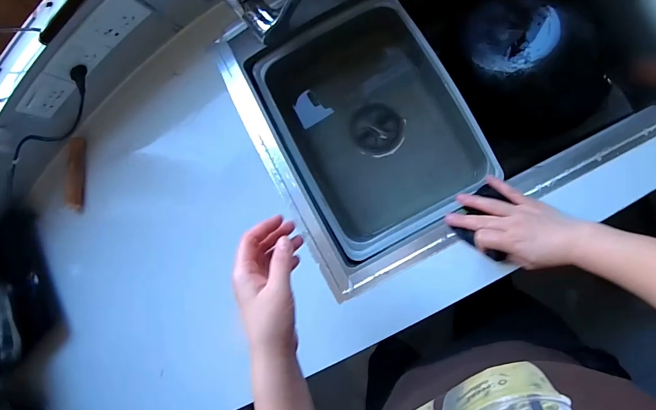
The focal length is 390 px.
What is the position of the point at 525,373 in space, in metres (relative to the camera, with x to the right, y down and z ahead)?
(0.121, 0.104, 0.205)

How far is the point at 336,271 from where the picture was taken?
0.529 meters

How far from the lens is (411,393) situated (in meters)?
0.366

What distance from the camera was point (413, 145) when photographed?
2.050ft

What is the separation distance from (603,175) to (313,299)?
0.452 meters

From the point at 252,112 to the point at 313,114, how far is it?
288mm

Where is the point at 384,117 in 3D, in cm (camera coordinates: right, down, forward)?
(8.9, -14.7, 64.1)

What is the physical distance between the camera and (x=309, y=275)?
54.0 centimetres

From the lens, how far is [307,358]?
0.533 m

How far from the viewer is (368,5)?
1.782ft

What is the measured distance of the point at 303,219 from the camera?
0.544 m

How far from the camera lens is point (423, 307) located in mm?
493

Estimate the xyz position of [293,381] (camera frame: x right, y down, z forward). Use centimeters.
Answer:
(-3.8, 16.2, 34.1)

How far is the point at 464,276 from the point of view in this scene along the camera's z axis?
0.480 metres
